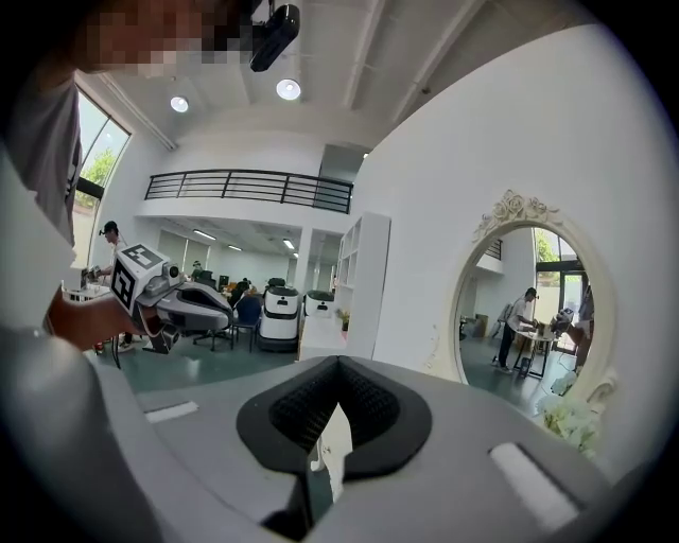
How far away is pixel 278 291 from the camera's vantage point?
8.452ft

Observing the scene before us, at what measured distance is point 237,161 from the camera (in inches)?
138.43

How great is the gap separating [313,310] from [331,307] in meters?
0.308

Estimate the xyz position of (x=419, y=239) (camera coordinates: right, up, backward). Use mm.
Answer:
(458, 191, -859)

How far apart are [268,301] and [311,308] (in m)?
0.719

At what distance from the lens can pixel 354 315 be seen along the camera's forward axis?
1.291m

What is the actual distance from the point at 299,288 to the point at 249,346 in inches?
57.59

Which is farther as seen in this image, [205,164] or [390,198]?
[205,164]

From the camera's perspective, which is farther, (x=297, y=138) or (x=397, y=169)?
(x=297, y=138)

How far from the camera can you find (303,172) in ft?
12.748

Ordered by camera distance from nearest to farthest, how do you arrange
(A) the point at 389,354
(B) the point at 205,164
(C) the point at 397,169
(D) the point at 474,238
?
(D) the point at 474,238 → (A) the point at 389,354 → (C) the point at 397,169 → (B) the point at 205,164

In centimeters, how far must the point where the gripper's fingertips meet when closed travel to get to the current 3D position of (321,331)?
165.5

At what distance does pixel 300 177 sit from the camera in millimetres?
3716

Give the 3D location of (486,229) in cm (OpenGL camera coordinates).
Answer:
(48.6, 14.2, -41.5)

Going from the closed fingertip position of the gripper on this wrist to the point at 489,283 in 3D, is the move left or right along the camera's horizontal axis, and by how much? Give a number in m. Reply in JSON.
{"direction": "right", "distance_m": 0.521}

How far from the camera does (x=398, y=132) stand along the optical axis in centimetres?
130.4

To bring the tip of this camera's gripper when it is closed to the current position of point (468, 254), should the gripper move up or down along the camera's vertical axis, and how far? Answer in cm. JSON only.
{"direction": "up", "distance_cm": 12.0}

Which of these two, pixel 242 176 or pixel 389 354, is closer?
pixel 389 354

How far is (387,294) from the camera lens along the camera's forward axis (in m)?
1.226

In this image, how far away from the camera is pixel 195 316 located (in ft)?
0.566

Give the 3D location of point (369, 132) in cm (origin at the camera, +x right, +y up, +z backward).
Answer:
(85.5, 405.5, -372.3)

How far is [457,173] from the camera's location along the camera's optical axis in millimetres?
560

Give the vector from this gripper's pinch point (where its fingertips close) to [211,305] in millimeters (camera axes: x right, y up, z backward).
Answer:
(-198, -1, -108)

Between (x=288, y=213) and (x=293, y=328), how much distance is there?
250.0 cm

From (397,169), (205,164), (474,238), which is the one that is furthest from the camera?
(205,164)

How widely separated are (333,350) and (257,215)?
3.483 m

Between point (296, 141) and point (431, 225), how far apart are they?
5.012 metres
